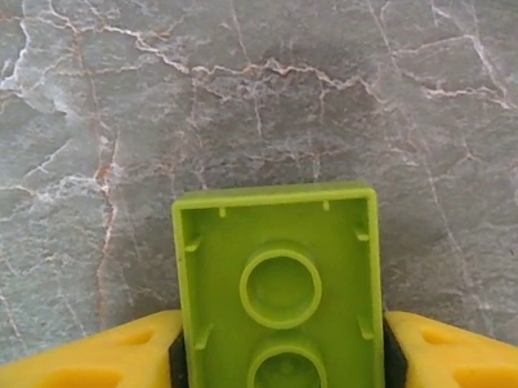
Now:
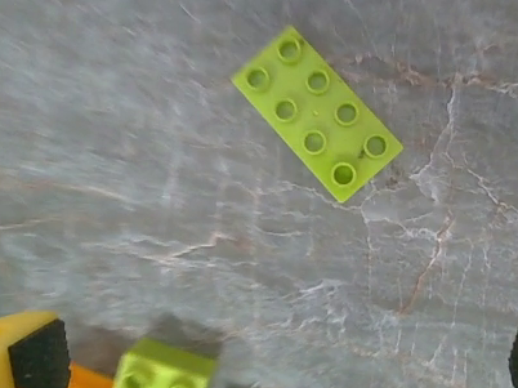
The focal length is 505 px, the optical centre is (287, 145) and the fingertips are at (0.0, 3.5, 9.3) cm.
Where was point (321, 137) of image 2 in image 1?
out of view
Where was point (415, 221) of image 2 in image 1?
[45, 168]
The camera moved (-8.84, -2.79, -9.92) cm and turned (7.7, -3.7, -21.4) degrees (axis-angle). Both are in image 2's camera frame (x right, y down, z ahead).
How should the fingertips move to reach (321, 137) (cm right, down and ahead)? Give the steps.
Same point in image 1: out of view, so can't triangulate
Depth by eye ≈ 18.9 cm
Right of the camera = (x − centre x) × depth ÷ focal length = (321 − 287) × 18.9 ÷ 505 = 1.3 cm
Down from the camera = (y − centre y) × depth ÷ focal length = (137 − 145) × 18.9 ÷ 505 = -0.3 cm
From the fingertips = (right, down, depth) − fingertips = (1.3, -0.3, 18.9) − (0.0, 3.5, 9.3) = (1.3, -3.8, 9.6) cm
Between the fingers? no
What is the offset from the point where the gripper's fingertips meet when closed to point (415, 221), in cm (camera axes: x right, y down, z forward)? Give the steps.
Same point in image 1: (45, 168)
Lens distortion: small
Corrected for the turn = (45, 168) rotated by (-7.7, 3.7, 21.4) degrees = (78, 151)
Disparity in x = 78 − 415 = -337 px
Pixels from centre = 78 − 287 = -209 px
Depth = (focal length × move right − pixels from centre × move ahead) ÷ disparity = (505 × (-8.84) − (-209) × (-9.92)) ÷ (-337) = (-4464.2 − 2073.28) ÷ (-337) = -6537.48 ÷ (-337) = 19.4 cm
Right of the camera = (x − centre x) × depth ÷ focal length = (415 − 287) × 19.4 ÷ 505 = 4.9 cm
Down from the camera = (y − centre y) × depth ÷ focal length = (221 − 145) × 19.4 ÷ 505 = 2.9 cm
From the fingertips = (right, down, depth) − fingertips = (4.9, 2.9, 19.4) − (0.0, 3.5, 9.3) = (4.9, -0.6, 10.1) cm
Between the fingers? no
